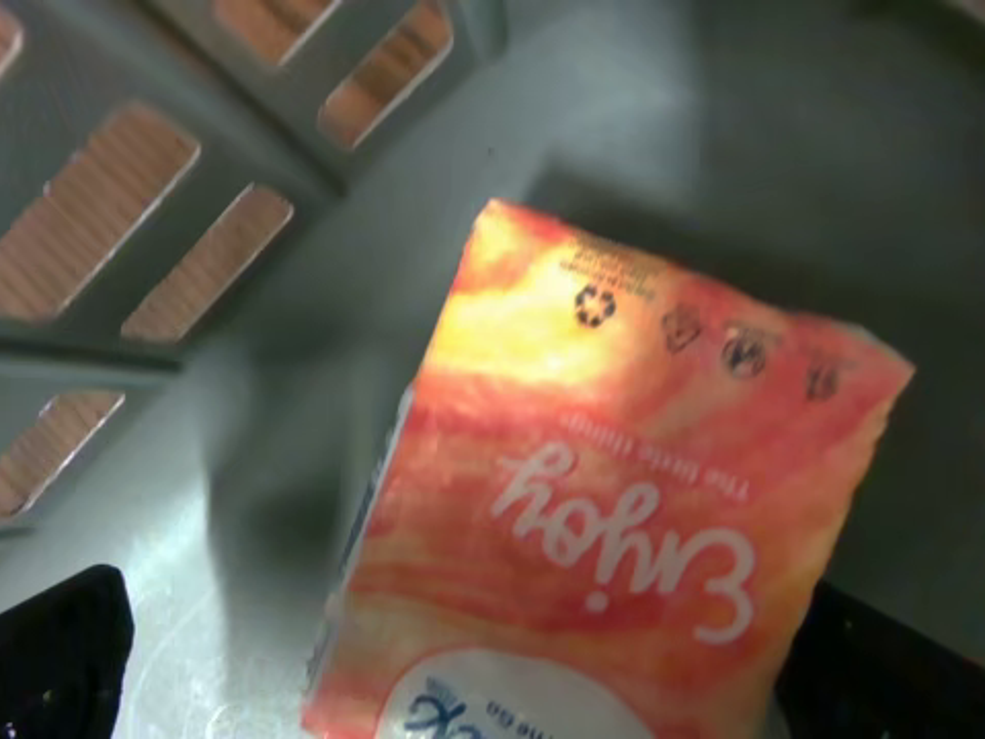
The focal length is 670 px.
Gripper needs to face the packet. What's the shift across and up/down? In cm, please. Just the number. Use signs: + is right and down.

[2.3, -3.0]

